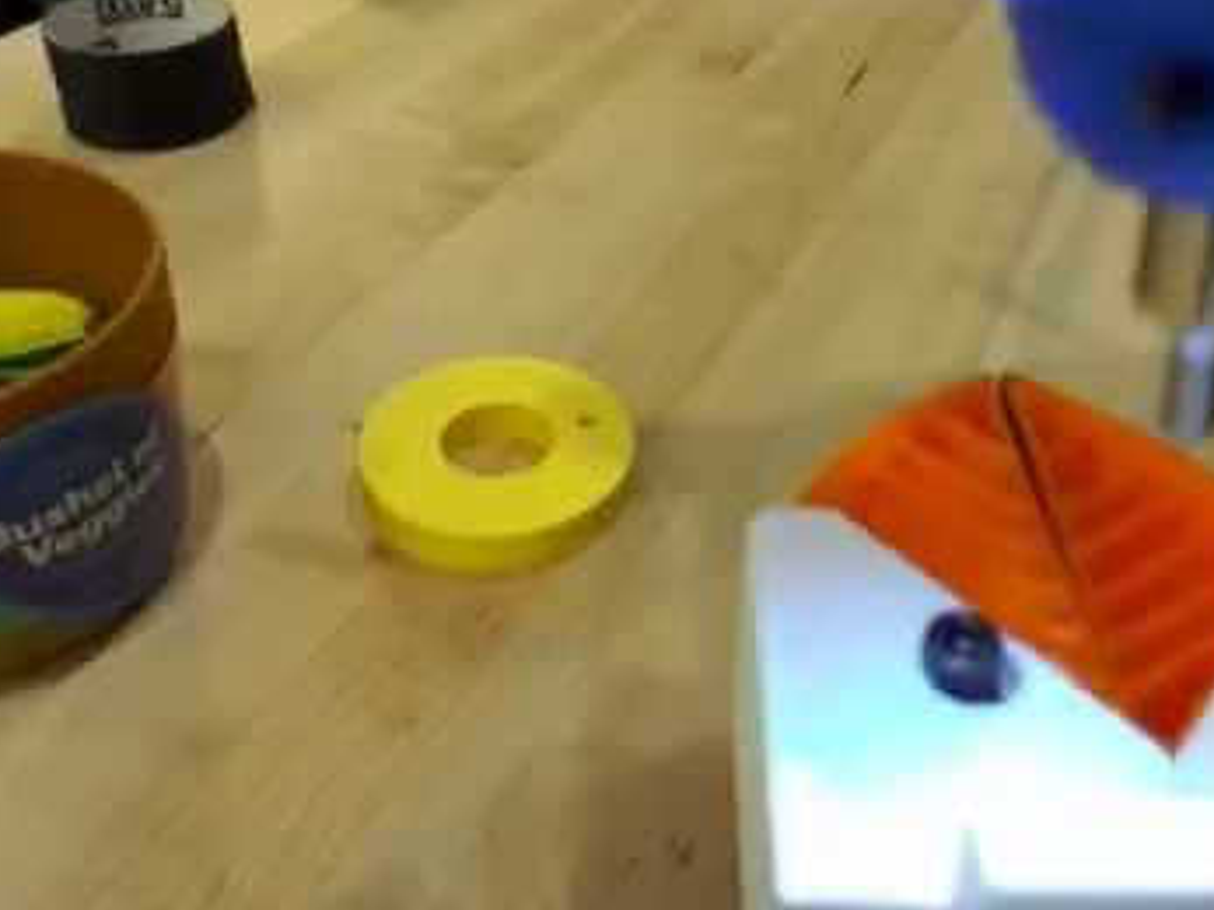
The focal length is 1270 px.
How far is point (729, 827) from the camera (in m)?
0.321
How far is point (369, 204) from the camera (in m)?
0.558
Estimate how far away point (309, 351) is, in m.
0.472
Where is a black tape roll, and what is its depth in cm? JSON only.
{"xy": [145, 40], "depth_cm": 58.3}
